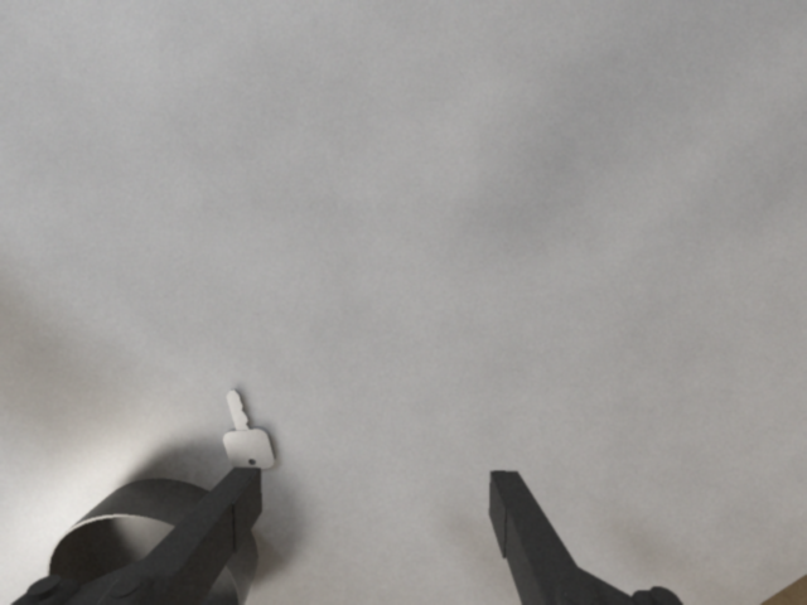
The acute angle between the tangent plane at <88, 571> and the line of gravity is 5 degrees.
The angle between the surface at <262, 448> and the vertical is 89 degrees.
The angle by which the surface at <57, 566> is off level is 88 degrees.
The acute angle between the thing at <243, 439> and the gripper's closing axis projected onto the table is 82 degrees.
